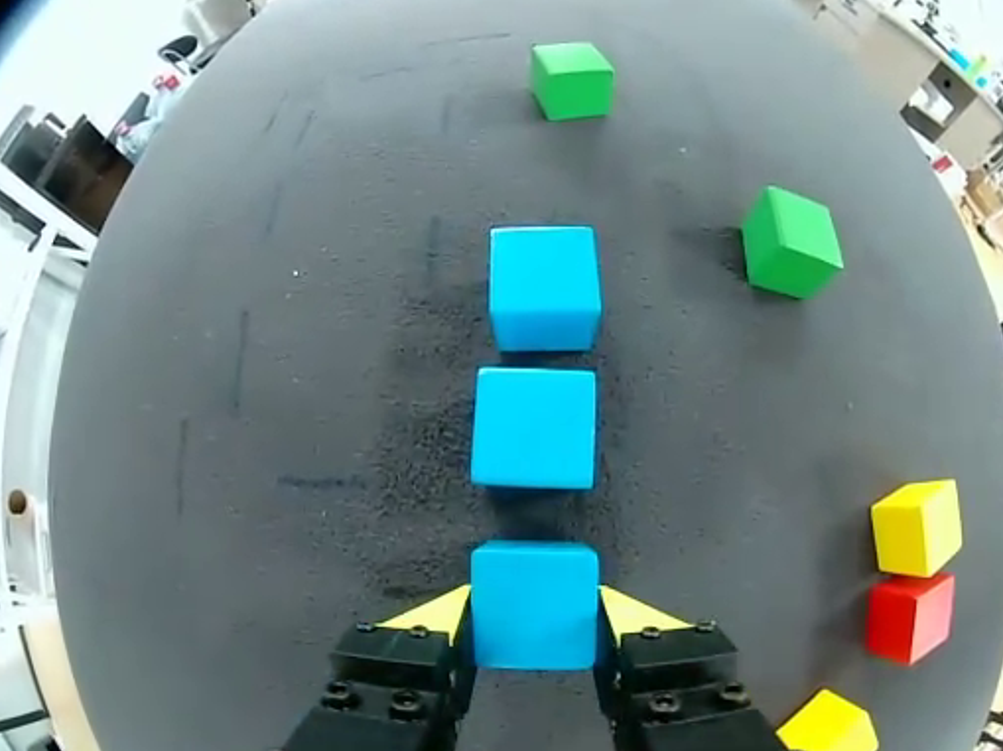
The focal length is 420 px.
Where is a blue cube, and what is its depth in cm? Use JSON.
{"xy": [542, 267], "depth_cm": 10.9}
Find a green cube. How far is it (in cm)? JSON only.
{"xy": [578, 85], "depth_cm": 13.5}
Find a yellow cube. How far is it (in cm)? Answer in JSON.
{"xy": [832, 730], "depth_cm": 9.4}
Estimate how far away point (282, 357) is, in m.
0.137
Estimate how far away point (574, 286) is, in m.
0.108
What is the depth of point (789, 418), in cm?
13.4
